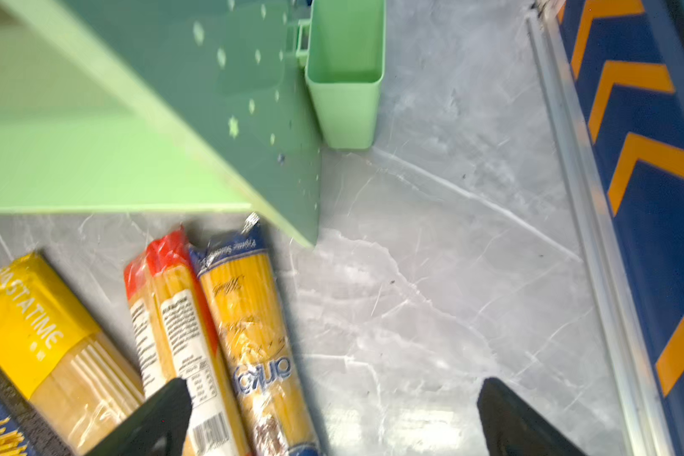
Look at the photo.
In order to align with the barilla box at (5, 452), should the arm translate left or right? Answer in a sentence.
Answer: Horizontally, the barilla box at (5, 452) is offset from the gripper to the left.
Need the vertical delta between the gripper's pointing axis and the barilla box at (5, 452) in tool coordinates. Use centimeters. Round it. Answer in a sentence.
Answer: To bring the jaws onto the barilla box at (5, 452) vertically in the wrist view, the gripper should travel 20 centimeters down.
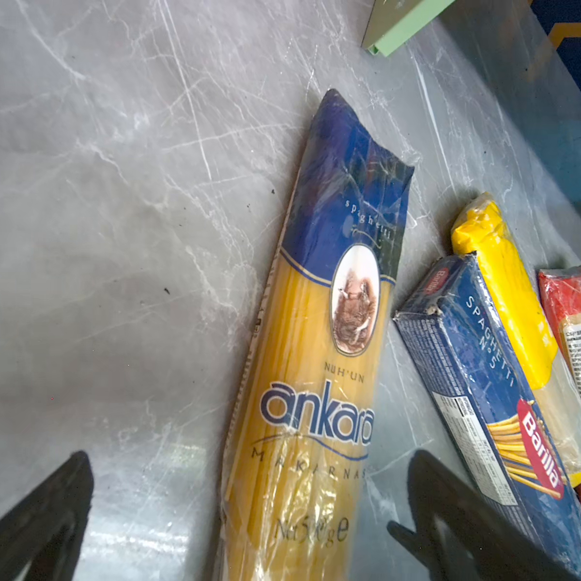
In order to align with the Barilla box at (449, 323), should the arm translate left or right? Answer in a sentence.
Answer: Horizontally, the Barilla box at (449, 323) is offset from the gripper to the right.
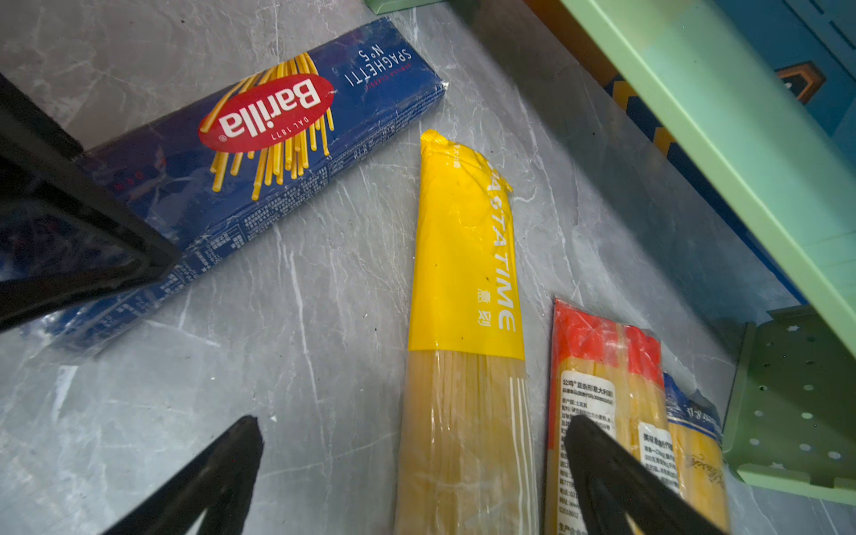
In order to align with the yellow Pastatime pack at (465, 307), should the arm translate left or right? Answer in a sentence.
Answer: Horizontally, the yellow Pastatime pack at (465, 307) is offset from the gripper to the right.
